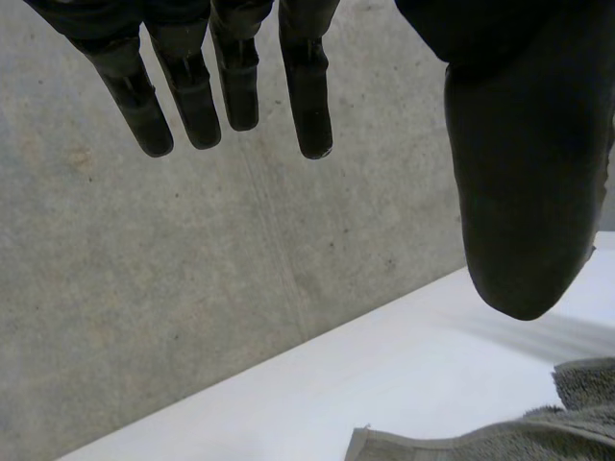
Depth of point column 171, row 314 from the viewer? Tell me briefly. Answer: Point column 171, row 314 sits about 59.6 cm away.
Depth of point column 152, row 340 from the viewer? Tell me briefly. Answer: Point column 152, row 340 sits about 58.6 cm away.
Depth of point column 541, row 389 from the viewer? Tell me briefly. Answer: Point column 541, row 389 sits about 46.1 cm away.
Depth of point column 355, row 18 from the viewer? Tell me briefly. Answer: Point column 355, row 18 sits about 70.6 cm away.
